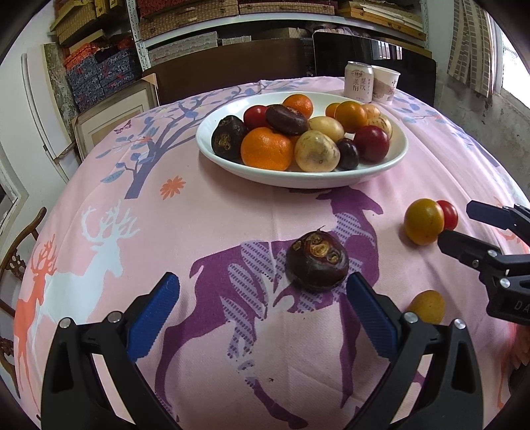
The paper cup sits 296 mm from the camera.
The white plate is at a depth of 139 mm.
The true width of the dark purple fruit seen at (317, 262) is 36 mm.
